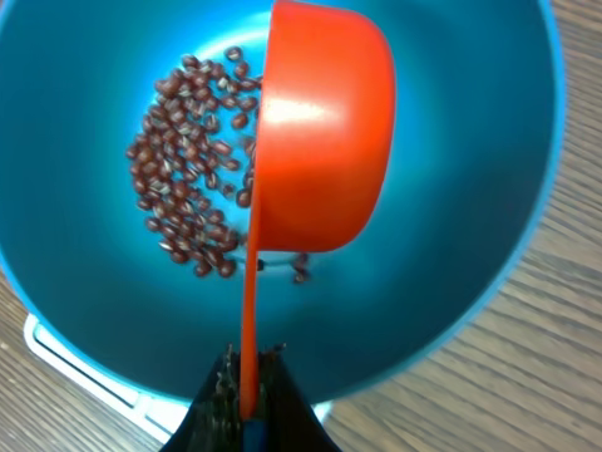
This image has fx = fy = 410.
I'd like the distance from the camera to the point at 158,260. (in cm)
about 16.2 cm
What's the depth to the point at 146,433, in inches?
about 8.0 in
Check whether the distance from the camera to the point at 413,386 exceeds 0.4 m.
no
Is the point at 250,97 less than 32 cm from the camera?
yes
